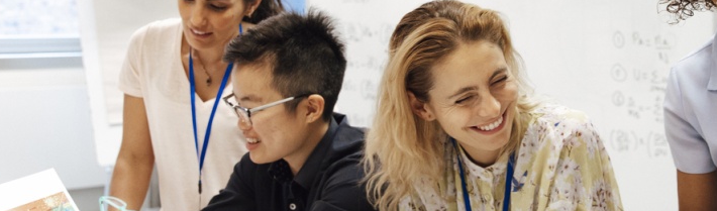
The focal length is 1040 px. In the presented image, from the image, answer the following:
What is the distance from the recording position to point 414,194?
68.0 inches

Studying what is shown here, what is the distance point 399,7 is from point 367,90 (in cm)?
40

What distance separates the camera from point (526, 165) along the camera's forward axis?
64.6 inches

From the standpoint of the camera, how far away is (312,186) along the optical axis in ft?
6.25

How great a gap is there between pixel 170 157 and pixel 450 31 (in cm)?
104

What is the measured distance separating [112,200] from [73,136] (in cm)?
354

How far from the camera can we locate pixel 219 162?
7.70 feet

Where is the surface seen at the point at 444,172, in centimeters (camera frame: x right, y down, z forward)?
(14, 11, 172)

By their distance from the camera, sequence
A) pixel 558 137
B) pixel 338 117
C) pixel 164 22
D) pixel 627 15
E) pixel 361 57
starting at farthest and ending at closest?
pixel 361 57
pixel 627 15
pixel 164 22
pixel 338 117
pixel 558 137

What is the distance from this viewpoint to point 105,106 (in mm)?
5136

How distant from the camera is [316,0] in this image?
15.5ft

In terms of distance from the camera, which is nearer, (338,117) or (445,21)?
(445,21)

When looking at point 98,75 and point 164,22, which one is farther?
point 98,75

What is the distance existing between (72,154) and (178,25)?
3.51m

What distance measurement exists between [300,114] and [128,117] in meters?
0.78

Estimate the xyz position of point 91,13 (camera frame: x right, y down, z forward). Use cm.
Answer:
(-127, -45, 517)

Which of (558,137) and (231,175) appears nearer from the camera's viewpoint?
(558,137)

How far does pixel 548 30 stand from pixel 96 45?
7.72 ft

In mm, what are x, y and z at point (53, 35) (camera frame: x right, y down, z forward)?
(-1669, -391, 5977)

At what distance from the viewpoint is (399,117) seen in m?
1.67

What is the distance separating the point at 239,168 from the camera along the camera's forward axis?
6.85 ft

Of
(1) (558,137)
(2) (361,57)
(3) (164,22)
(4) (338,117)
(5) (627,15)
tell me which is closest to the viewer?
(1) (558,137)

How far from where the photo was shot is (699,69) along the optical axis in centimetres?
156
